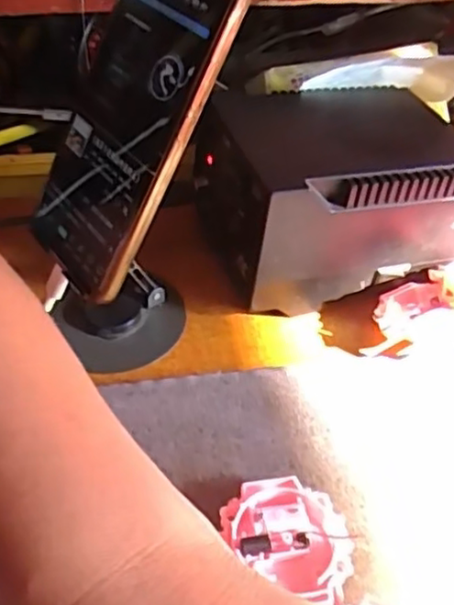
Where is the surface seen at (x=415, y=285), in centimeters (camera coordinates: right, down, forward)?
(10.9, -1.0, 38.6)

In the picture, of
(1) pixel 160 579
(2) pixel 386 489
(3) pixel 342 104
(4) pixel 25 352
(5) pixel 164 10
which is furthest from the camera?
(3) pixel 342 104

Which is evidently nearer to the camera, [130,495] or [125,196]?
[130,495]

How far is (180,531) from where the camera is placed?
0.635ft

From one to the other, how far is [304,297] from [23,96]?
0.30 meters

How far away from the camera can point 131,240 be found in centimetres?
29.3

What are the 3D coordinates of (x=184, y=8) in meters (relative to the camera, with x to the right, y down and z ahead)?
(-0.017, -0.122, 0.264)

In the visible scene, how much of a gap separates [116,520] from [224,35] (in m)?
0.18

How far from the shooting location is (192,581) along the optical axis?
7.09 inches

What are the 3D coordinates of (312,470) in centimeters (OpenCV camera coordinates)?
(3.8, 7.5, 31.1)

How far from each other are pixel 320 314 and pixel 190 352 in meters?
0.08

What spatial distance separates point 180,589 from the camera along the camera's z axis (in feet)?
0.58

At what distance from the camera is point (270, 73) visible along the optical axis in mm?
454

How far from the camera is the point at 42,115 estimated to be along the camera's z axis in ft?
1.61

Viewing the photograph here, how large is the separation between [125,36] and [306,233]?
13.2 centimetres

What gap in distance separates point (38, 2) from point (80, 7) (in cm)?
2.5

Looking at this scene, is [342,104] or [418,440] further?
[342,104]

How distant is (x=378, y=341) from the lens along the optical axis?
37.4 cm

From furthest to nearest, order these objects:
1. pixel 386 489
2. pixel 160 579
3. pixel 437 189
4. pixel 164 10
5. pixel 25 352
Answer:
pixel 437 189 → pixel 386 489 → pixel 164 10 → pixel 25 352 → pixel 160 579

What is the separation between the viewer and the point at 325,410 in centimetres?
33.3

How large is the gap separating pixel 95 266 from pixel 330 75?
219 millimetres

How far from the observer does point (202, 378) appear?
34.4 centimetres
